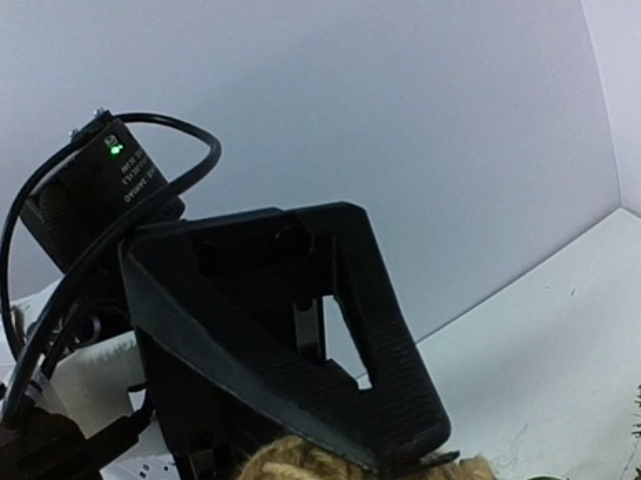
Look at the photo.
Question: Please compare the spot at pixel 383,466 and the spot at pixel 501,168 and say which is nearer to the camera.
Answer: The spot at pixel 383,466

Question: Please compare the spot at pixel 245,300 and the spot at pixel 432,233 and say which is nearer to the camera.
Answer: The spot at pixel 245,300

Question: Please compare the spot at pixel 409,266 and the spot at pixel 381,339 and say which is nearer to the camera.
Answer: The spot at pixel 381,339

